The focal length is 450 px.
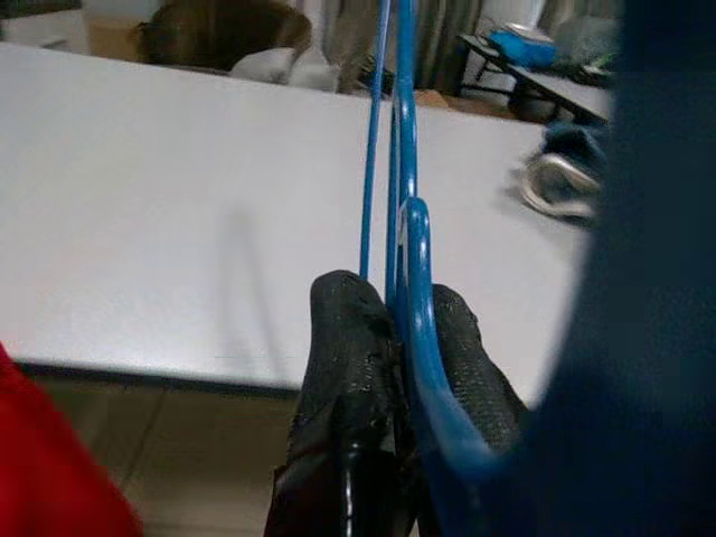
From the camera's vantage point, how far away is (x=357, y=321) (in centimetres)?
7.4

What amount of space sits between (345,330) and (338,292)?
0.010 m

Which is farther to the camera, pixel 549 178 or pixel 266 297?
pixel 549 178

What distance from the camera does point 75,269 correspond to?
0.985 feet

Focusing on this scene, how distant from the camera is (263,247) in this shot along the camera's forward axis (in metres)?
0.353

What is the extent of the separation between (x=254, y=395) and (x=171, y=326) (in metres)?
0.070

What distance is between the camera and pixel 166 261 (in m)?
0.321

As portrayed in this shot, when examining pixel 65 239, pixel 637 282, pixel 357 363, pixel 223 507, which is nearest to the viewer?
pixel 637 282

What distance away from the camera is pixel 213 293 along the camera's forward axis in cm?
29.9

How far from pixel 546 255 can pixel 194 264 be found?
0.302 m

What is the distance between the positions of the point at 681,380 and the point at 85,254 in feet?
1.146

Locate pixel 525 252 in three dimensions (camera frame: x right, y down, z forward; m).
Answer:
(0.153, -0.012, 0.413)

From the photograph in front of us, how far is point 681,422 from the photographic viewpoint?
0.139 ft

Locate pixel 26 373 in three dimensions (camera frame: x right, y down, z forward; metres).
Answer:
(-0.172, 0.056, 0.239)

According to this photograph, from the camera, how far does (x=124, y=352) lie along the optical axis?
0.250 meters

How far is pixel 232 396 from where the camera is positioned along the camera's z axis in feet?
0.797

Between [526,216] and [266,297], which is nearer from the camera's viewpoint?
[266,297]

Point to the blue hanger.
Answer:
[404,201]
